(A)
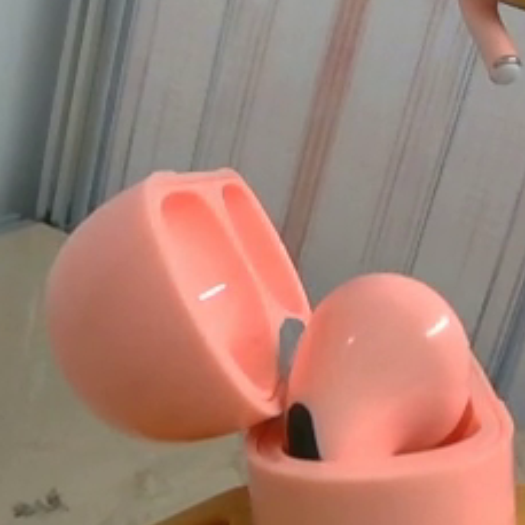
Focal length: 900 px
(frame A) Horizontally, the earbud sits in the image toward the right.
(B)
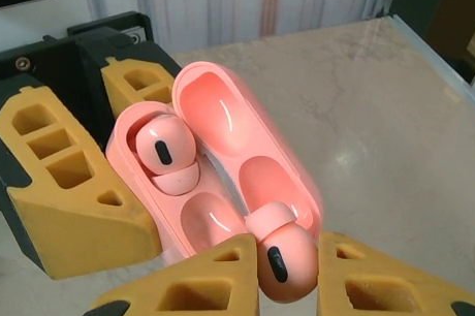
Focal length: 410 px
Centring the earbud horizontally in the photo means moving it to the right.
